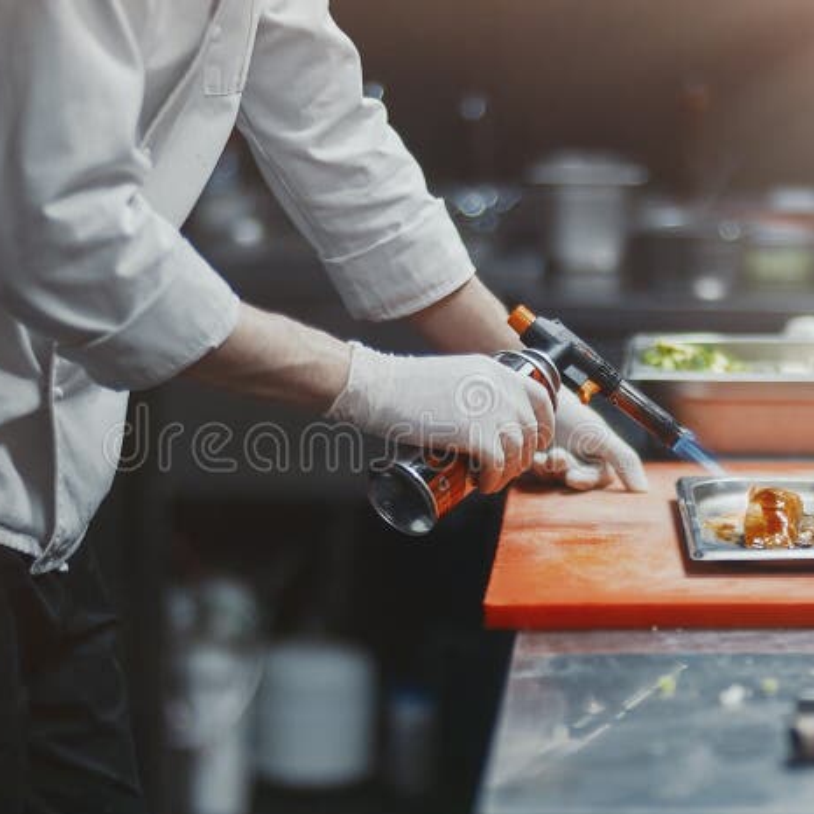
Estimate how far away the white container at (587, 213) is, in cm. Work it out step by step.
Opposite edges: (587, 151), (587, 276)
Actual size ≈ 24.1 cm
Size in the image = 276 - 151 = 125 px
Focal length ≈ 1600 px
Distance = focal length · actual size / size in the image = 1600 · 24.1 / 125 = 308.5 cm
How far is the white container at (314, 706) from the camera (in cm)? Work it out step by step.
Opposite edges: (314, 641), (314, 789)
Actual size ≈ 27.4 cm
Size in the image = 789 - 641 = 148 px
Distance = focal length · actual size / size in the image = 1600 · 27.4 / 148 = 296.2 cm
